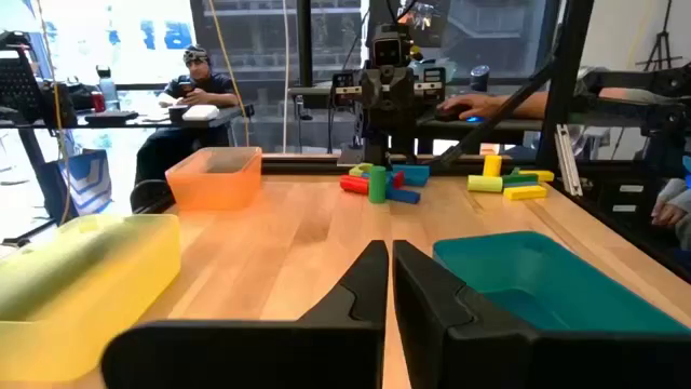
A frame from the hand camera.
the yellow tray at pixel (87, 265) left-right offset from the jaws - 32.1 cm left.
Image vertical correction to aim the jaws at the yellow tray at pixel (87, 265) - Down.
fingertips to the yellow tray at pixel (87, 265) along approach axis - 26.2 cm.
